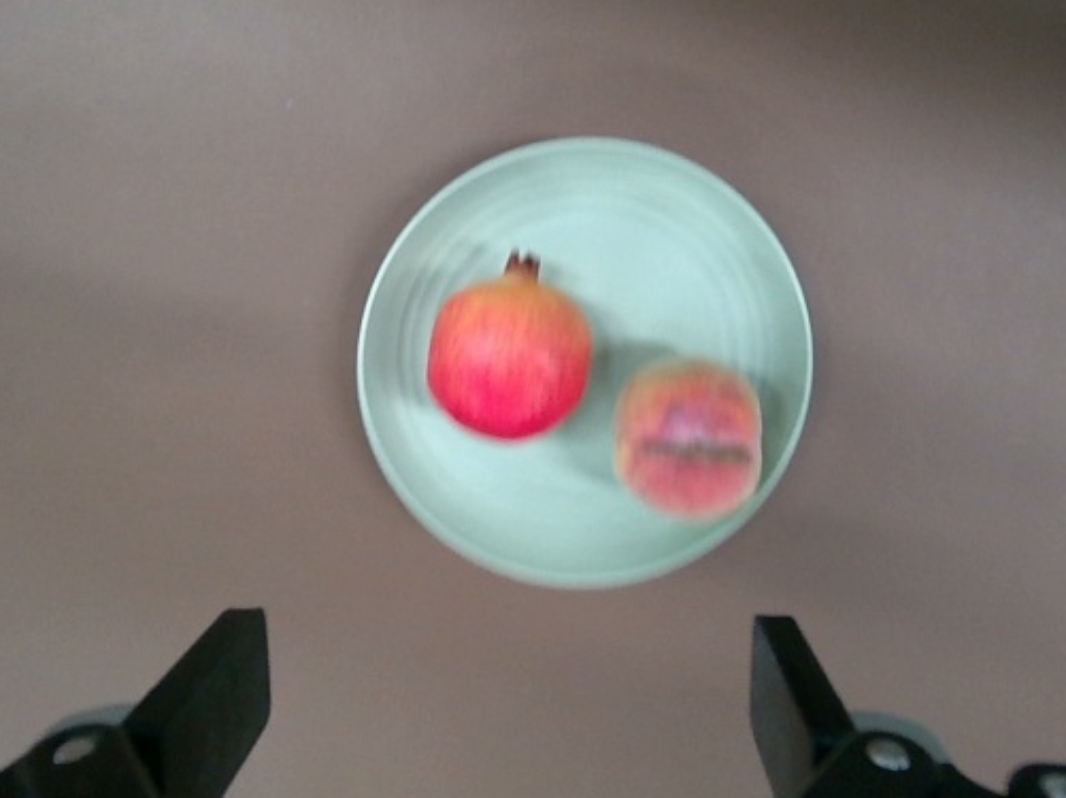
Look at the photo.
Q1. In standard pixel coordinates, does the peach at pixel column 686, row 420 have a smaller x-coordinate than the pomegranate at pixel column 511, row 345?
A1. No.

Q2. If the green plate at pixel column 677, row 271 were used as a stand-in for the size of the pomegranate at pixel column 511, row 345, would that underestimate or overestimate the size of the pomegranate at pixel column 511, row 345?
A2. Overestimate.

Q3. Listing the pomegranate at pixel column 511, row 345 and the peach at pixel column 686, row 420 by position from left to right, someone accidentally reversed the order. Which ended up last, the pomegranate at pixel column 511, row 345 or the peach at pixel column 686, row 420?
A3. The pomegranate.

